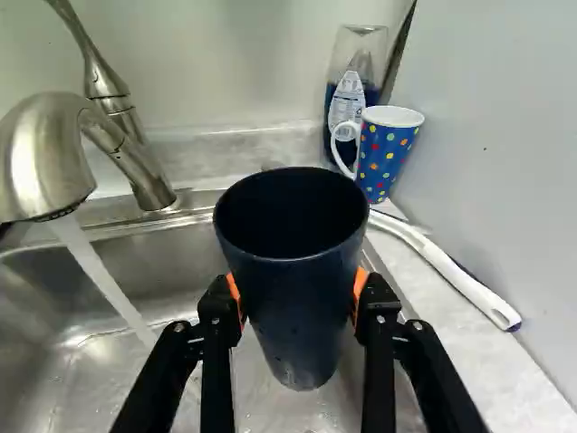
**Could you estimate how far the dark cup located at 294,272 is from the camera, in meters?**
0.077

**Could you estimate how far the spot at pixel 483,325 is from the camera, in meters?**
0.227

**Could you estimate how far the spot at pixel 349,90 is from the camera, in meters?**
0.347

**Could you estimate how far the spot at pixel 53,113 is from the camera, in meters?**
0.144

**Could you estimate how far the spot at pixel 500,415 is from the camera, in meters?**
0.169

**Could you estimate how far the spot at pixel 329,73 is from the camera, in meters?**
0.365

